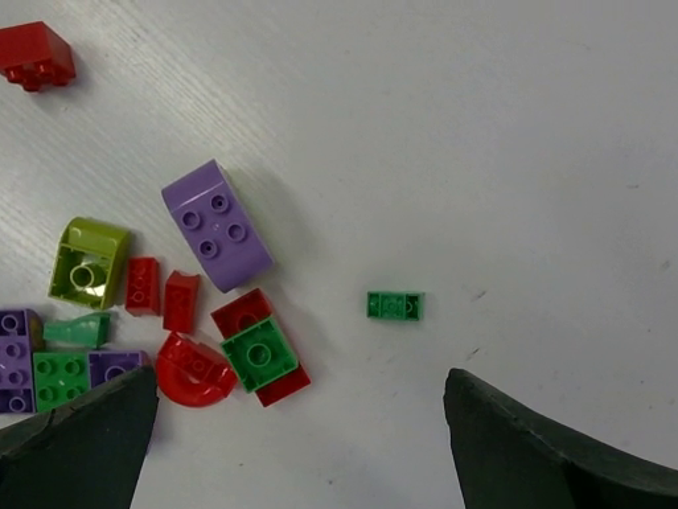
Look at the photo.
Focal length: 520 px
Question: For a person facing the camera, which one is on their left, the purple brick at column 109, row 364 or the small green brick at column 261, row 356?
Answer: The small green brick

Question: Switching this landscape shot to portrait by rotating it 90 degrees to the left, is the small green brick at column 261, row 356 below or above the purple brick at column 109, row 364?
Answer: Above

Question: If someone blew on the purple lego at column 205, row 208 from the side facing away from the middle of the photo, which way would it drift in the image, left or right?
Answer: Right

